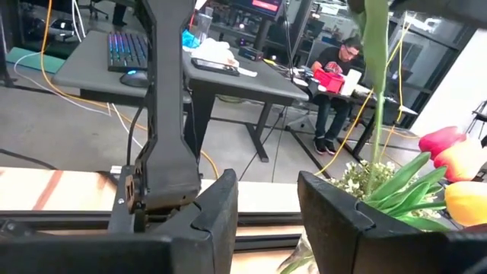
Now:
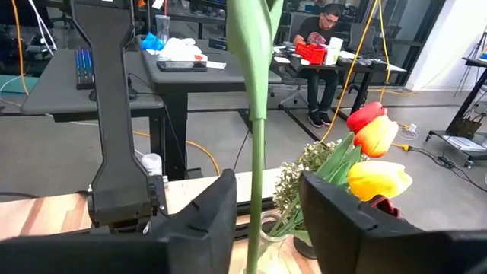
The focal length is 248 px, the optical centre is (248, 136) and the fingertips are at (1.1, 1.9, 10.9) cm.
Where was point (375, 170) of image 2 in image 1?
[481, 192]
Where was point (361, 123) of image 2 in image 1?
[440, 145]
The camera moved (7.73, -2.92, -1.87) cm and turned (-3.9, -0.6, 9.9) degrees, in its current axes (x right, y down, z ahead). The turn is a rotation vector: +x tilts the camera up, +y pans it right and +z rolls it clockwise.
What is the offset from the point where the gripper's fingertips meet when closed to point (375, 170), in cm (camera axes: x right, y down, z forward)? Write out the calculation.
Match in image 1: (481, 192)
Lens distortion: small
With the camera's turn undone = (481, 192) rotated by (3.9, 0.6, -9.9) degrees = (489, 134)
Disparity in x = 489 - 375 = 114 px
Pixels from centre = 489 - 248 = 241 px
Depth = (focal length · move right - pixels from centre · move ahead) / disparity = (248 · 7.73 - 241 · (-1.87)) / 114 = (1917.04 - (-450.67)) / 114 = 2367.71 / 114 = 20.8 cm
Right of the camera ≈ 10.8 cm
Down from the camera ≈ 2.9 cm
From the fingertips = (right, down, depth) - fingertips = (10.8, 2.9, 20.8) - (1.1, 1.9, 10.9) = (9.7, 1.0, 9.9) cm
Would the fingertips close on that exact spot? no
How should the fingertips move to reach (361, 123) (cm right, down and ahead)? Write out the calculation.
Match in image 1: (440, 145)
Lens distortion: small
With the camera's turn undone = (440, 145) rotated by (3.9, 0.6, -9.9) degrees = (442, 94)
Disparity in x = 442 - 361 = 81 px
Pixels from centre = 442 - 248 = 194 px
Depth = (focal length · move right - pixels from centre · move ahead) / disparity = (248 · 7.73 - 194 · (-1.87)) / 81 = (1917.04 - (-362.78)) / 81 = 2279.82 / 81 = 28.1 cm
Right of the camera = (x - centre x) · depth / focal length = (361 - 248) · 28.1 / 248 = 12.8 cm
Down from the camera = (y - centre y) · depth / focal length = (123 - 136) · 28.1 / 248 = -1.5 cm
From the fingertips = (right, down, depth) - fingertips = (12.8, -1.5, 28.1) - (1.1, 1.9, 10.9) = (11.7, -3.4, 17.2) cm
Would the fingertips close on that exact spot? no
